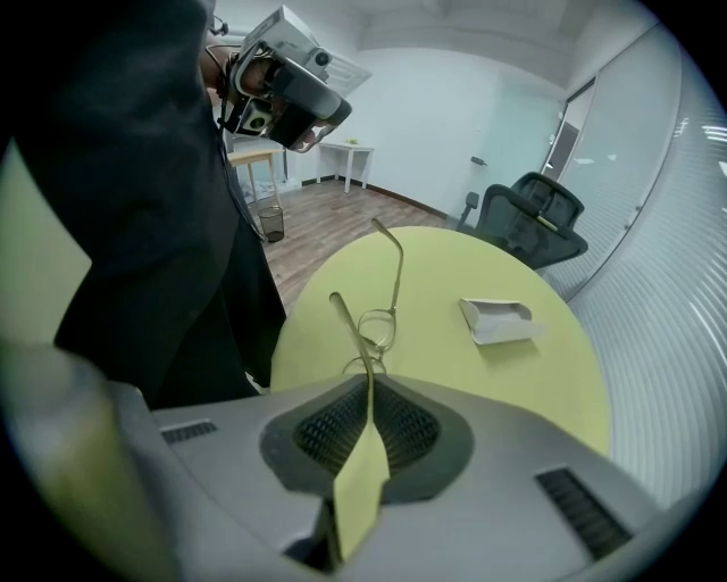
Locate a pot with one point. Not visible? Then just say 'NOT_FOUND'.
NOT_FOUND

The lenses @ (374, 333) vs the spot at pixel (349, 158): is the first one farther from the camera? Not visible? Then just say 'NOT_FOUND'.
No

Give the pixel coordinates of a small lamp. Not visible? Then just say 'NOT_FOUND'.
NOT_FOUND

When you look at this picture and think about how far things are from the camera, which would you say is nearer, the spot at pixel (347, 276) or the spot at pixel (335, 222)? Tell me briefly.
The nearer one is the spot at pixel (347, 276).

Depth of the spot at pixel (468, 210) from the viewer (cm)? No need to be exact. Tell me briefly.
Its depth is about 99 centimeters.

